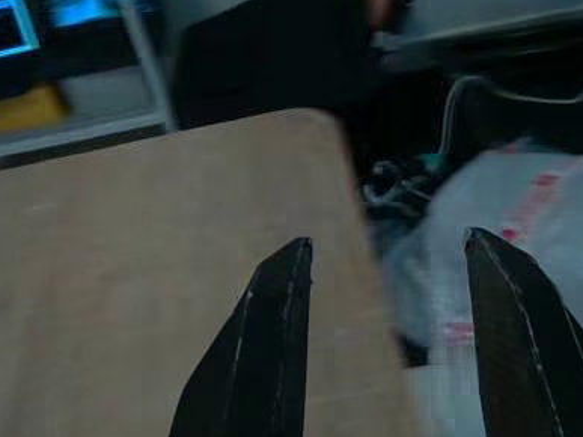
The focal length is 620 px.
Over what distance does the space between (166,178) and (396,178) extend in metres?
0.954

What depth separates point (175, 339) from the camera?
289mm

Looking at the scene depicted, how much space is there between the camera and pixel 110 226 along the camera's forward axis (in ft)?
1.147

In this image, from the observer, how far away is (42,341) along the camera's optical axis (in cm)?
31.0

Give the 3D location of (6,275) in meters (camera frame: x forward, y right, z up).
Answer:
(0.346, -0.148, -0.029)

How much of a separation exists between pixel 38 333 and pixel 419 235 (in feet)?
2.609

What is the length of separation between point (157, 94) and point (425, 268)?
65.1cm

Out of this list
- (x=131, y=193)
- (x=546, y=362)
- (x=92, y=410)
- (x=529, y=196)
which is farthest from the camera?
(x=529, y=196)

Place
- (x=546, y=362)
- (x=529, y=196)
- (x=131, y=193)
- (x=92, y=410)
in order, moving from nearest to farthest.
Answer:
(x=546, y=362) < (x=92, y=410) < (x=131, y=193) < (x=529, y=196)

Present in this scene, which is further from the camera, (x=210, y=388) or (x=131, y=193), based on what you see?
(x=131, y=193)

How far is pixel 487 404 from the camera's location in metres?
0.090

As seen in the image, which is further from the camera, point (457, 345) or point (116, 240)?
point (457, 345)

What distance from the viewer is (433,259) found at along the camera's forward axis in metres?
0.980

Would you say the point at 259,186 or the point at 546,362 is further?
the point at 259,186

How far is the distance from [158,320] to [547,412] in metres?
0.248

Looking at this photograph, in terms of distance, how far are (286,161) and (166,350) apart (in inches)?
4.50

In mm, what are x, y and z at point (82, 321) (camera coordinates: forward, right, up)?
(311, -98, -48)

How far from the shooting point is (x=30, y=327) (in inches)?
12.52

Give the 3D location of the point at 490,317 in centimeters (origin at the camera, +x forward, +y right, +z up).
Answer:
(9.1, 2.9, -1.4)

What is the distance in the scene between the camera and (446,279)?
964mm

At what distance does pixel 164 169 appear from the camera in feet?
1.197

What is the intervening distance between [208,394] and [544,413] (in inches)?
1.50

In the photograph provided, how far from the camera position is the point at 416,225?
3.785 ft
